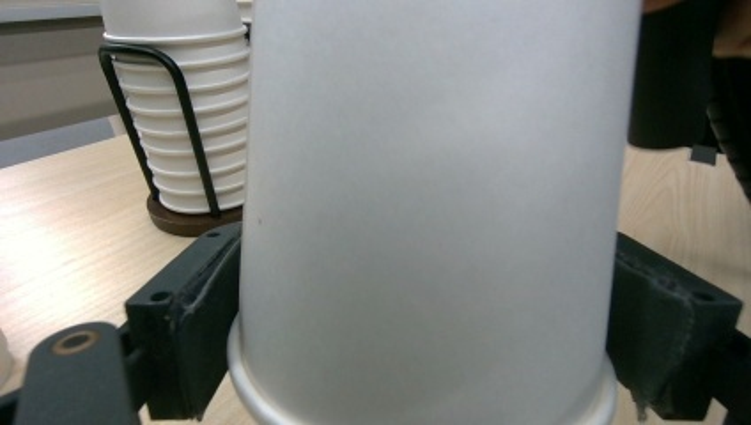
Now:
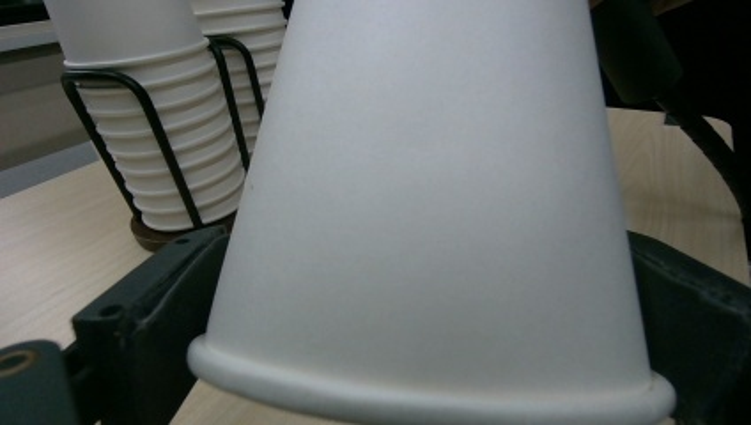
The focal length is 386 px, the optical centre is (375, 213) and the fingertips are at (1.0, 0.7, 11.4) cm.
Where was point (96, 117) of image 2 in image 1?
[127, 92]
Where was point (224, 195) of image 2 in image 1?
[242, 183]
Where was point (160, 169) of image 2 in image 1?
[184, 150]
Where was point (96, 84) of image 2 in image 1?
[132, 59]
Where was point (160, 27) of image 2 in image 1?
[202, 9]
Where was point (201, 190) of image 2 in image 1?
[221, 175]
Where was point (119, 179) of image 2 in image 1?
[142, 156]
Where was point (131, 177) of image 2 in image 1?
[155, 156]
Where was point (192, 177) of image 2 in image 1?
[214, 162]
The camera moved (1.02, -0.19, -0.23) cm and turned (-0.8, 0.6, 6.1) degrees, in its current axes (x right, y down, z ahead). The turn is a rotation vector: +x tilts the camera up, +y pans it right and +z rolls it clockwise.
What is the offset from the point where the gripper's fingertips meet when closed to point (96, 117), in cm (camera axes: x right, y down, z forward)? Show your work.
Same point in image 1: (127, 92)
Lens distortion: small, but there's too little parallax to triangulate reliably
Depth by eye ≈ 24.5 cm
Right of the camera ≈ -17.9 cm
Down from the camera ≈ -6.1 cm
Offset = (right, down, depth) − fingertips = (-17.9, -6.1, 24.5) − (1.0, 0.7, 11.4) = (-18.9, -6.8, 13.1) cm
Between the fingers? no
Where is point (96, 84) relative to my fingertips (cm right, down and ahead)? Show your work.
Same point in image 1: (132, 59)
Lens distortion: small
With the camera's turn undone = (132, 59) rotated by (0.8, -0.6, -6.1) degrees = (110, 79)
Shift in x = 110 − 96 = 14 px
Pixels from centre = 110 − 375 = -265 px
Depth = (focal length × move right − pixels from centre × move ahead) / shift = (386 × 1.02 − (-265) × (-0.23)) / 14 = (393.72 − 60.95) / 14 = 332.77 / 14 = 23.8 cm
Right of the camera ≈ -17.4 cm
Down from the camera ≈ -8.1 cm
Offset = (right, down, depth) − fingertips = (-17.4, -8.1, 23.8) − (1.0, 0.7, 11.4) = (-18.4, -8.8, 12.4) cm
Between the fingers? no
